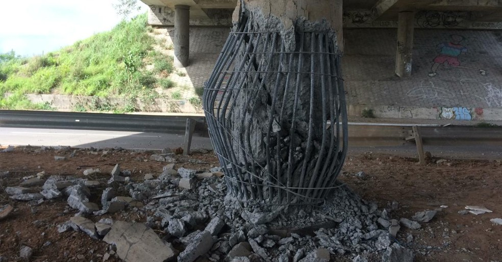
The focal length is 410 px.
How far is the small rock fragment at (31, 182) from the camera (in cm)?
421.1
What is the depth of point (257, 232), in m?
3.24
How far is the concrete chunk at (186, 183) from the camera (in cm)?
419.1
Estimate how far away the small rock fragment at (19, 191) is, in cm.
385.4
